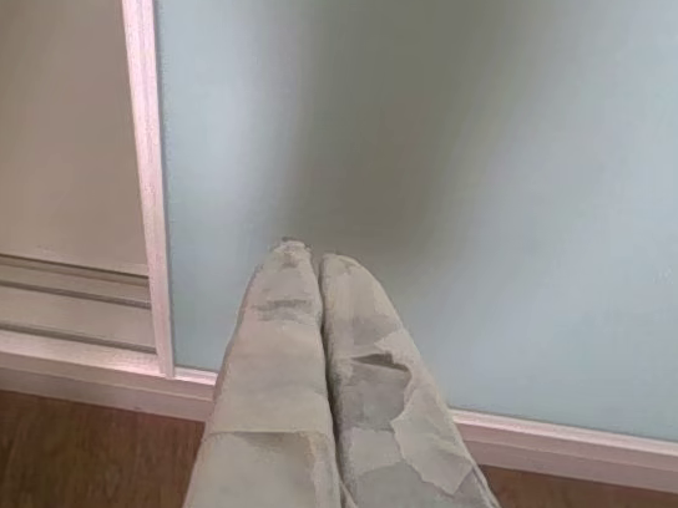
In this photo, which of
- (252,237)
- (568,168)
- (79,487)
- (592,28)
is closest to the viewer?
(592,28)

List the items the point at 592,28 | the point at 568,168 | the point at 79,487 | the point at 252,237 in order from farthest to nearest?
1. the point at 79,487
2. the point at 252,237
3. the point at 568,168
4. the point at 592,28

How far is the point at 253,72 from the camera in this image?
13.79 inches

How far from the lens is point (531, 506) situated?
0.737 metres

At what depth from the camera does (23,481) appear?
0.667 metres

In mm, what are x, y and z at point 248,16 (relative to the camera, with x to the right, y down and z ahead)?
(-37, -93, 323)

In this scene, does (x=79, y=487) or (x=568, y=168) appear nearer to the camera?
(x=568, y=168)

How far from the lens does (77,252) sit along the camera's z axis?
706 mm

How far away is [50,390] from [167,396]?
0.111 m

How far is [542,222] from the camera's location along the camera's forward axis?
1.404ft

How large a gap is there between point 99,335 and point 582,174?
436mm

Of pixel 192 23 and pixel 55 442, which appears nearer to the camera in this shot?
pixel 192 23

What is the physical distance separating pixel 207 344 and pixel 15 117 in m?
0.338

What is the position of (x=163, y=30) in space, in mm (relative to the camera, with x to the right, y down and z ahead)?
(-72, -91, 330)

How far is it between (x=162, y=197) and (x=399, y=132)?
133 mm

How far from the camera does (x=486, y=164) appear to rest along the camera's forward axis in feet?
1.292

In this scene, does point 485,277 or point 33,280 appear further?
point 33,280

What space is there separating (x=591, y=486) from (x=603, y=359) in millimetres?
250

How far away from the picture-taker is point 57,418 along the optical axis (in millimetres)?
700

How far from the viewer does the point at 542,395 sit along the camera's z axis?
2.039 feet

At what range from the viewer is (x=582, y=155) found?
381 mm

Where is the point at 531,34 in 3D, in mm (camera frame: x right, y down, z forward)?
(72, -83, 323)

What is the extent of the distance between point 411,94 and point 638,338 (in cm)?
26.6
